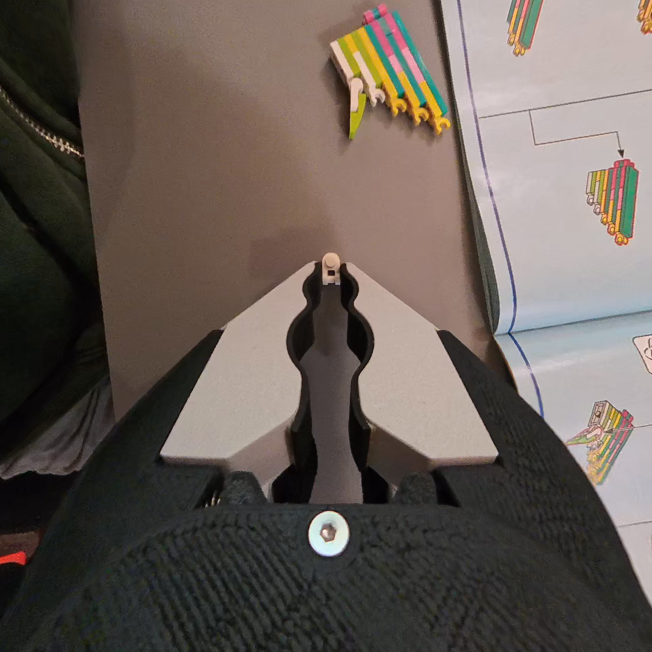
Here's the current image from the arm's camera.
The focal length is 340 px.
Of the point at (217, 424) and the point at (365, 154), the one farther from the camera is the point at (365, 154).
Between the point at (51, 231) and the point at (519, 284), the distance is 202mm.
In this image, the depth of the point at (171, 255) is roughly 154mm.
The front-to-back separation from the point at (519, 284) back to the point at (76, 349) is 43mm.
